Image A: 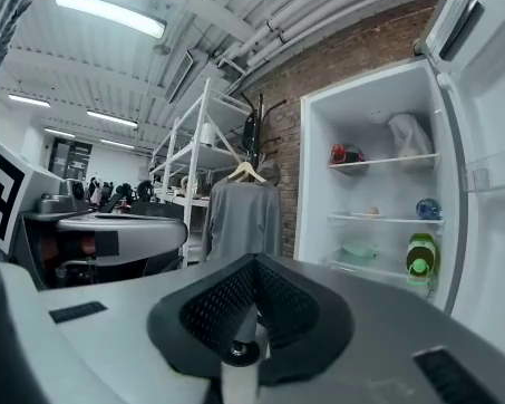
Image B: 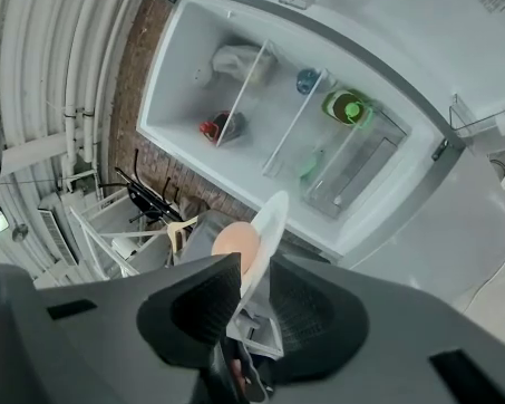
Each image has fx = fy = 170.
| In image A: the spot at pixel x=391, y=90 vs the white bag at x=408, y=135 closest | the spot at pixel x=391, y=90 |
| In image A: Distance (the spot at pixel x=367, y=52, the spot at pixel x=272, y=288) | 152.3 cm |
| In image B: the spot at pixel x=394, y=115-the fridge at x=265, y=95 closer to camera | the spot at pixel x=394, y=115 |
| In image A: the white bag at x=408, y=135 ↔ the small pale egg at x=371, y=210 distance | 32.5 cm |
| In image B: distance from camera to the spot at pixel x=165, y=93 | 44.9 cm |
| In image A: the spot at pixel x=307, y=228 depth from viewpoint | 56.0 cm |
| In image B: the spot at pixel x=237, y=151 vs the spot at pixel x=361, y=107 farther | the spot at pixel x=237, y=151 |
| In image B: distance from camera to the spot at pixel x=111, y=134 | 131.0 cm |
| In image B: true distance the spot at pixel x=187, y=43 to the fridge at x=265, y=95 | 42.6 cm |
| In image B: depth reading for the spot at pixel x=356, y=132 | 40.7 cm |
